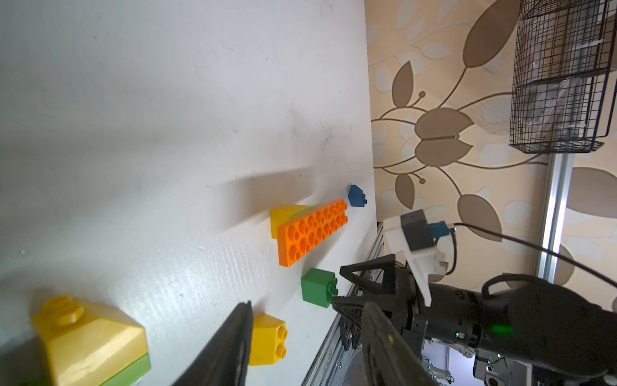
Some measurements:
Operator: Would you mind estimating how wide the green brick at (318, 282) is? Give it in inches. Round it. Tell me briefly.
Robot: 2 in
Operator: Tell which is farther away: the green brick at (318, 282) or the long orange lego plate. Tell me briefly.
Robot: The green brick.
